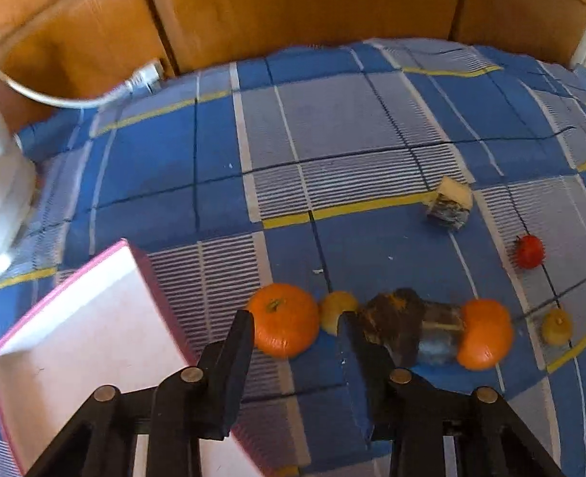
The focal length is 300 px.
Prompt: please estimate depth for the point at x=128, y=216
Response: 8.1 inches, roughly.

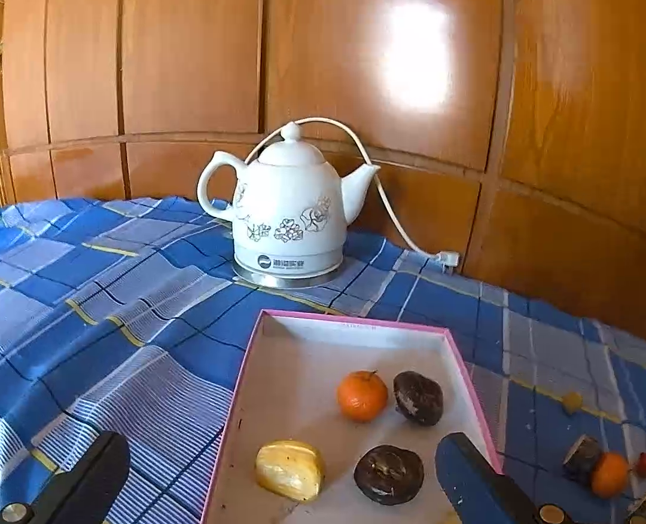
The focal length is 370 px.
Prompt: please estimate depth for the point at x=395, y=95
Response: 20.5 inches, roughly.

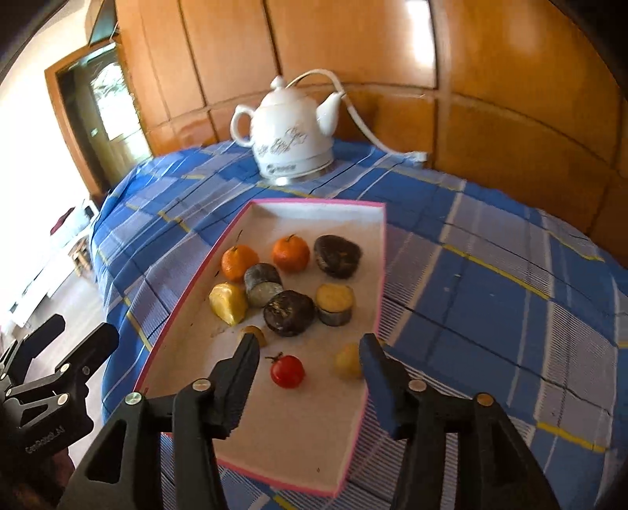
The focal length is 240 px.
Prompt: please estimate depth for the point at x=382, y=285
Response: 7.9 inches, roughly.

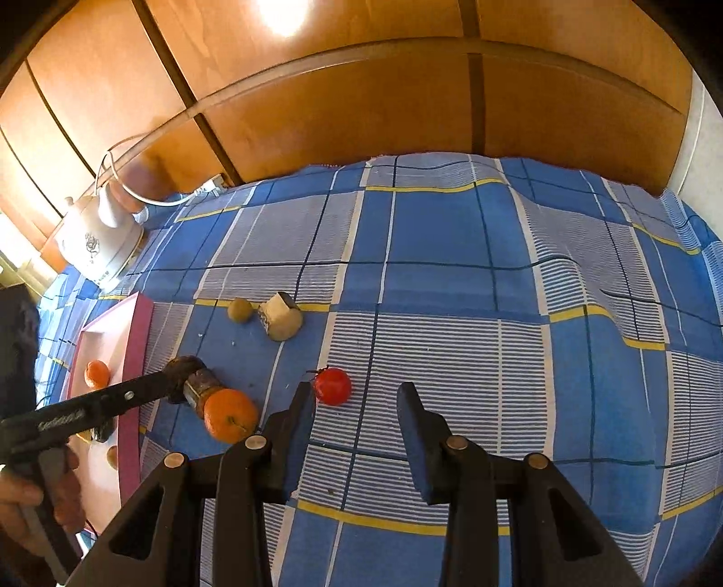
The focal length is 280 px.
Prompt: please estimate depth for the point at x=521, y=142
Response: 10.7 inches, roughly.

